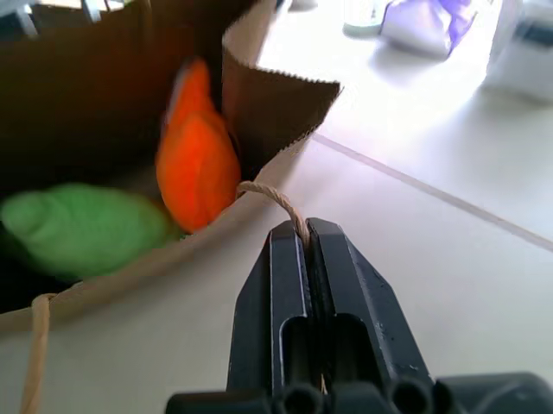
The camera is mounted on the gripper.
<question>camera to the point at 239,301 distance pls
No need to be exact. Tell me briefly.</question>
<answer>The camera is separated from the point at 239,301 by 68mm.</answer>
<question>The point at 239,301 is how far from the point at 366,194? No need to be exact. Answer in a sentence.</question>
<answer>The vector from the point at 366,194 to the point at 239,301 has a length of 221mm.</answer>
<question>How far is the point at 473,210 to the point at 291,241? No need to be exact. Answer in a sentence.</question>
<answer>From the point at 473,210 to the point at 291,241 it is 228mm.</answer>
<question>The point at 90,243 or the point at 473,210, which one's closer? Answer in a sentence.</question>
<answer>Between the point at 90,243 and the point at 473,210, the nearer to the camera turns out to be the point at 90,243.</answer>
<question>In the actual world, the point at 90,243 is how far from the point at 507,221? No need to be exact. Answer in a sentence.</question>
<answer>The segment joining the point at 90,243 and the point at 507,221 has a length of 280mm.</answer>
